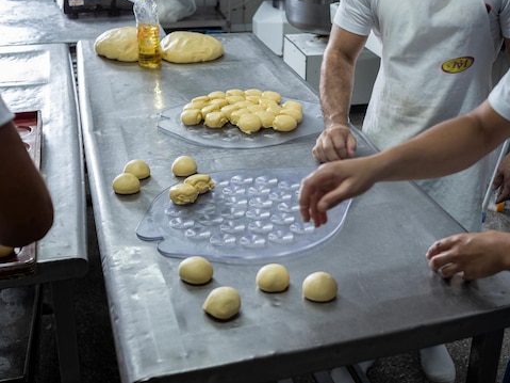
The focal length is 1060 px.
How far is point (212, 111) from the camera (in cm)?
268.9
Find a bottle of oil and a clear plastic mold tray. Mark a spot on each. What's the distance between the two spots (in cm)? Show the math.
Bottle of oil: at (147, 30), depth ≈ 305.5 cm
Clear plastic mold tray: at (239, 220), depth ≈ 226.7 cm
Difference in the image plane ≈ 60.4 cm
Depth difference = 305.5 − 226.7 = 78.8 cm
Total distance = √(difference in the image plane² + depth difference²) = √(60.4² + 78.8²) = 99.3 cm
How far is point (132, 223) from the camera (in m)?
2.25
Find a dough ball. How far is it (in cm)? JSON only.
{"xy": [190, 47], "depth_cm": 313.2}
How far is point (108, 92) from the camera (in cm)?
287.2
